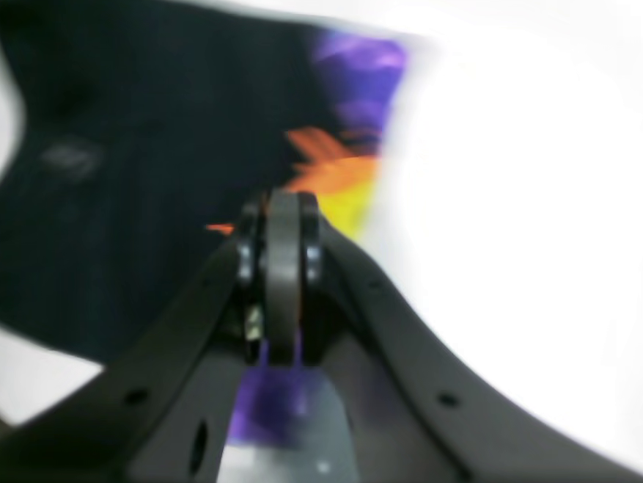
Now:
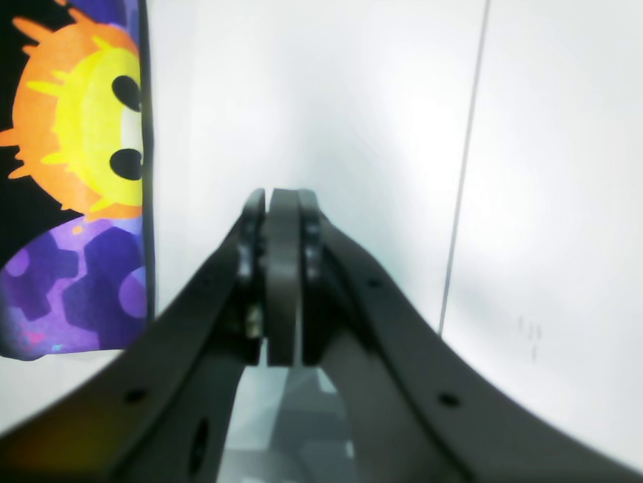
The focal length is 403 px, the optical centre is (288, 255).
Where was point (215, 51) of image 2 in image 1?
[454, 187]
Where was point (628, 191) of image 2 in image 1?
out of view
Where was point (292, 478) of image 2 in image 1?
out of view
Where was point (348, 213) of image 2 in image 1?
[555, 397]
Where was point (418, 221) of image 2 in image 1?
[631, 432]
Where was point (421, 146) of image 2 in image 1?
out of view
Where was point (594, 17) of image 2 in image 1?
out of view
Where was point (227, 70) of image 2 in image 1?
[462, 210]
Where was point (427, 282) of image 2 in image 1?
out of view
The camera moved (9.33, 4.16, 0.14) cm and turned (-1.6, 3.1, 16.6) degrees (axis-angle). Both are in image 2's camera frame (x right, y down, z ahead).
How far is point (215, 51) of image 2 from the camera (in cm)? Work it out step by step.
Same point in image 1: (454, 187)
Lens distortion: small
With the camera's turn undone = (454, 187) rotated by (1.6, -3.1, -16.6) degrees = (403, 136)
Disparity in x = 403 - 215 = 188 px
Pixels from centre = 403 - 288 = 115 px
Depth = (focal length · move right - pixels from centre · move ahead) / disparity = (403 · 9.33 - 115 · 0.14) / 188 = (3759.99 - 16.1) / 188 = 3743.89 / 188 = 19.9 cm
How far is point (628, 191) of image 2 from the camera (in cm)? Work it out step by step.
Same point in image 1: out of view, so can't triangulate
Depth by eye ≈ 15.4 cm
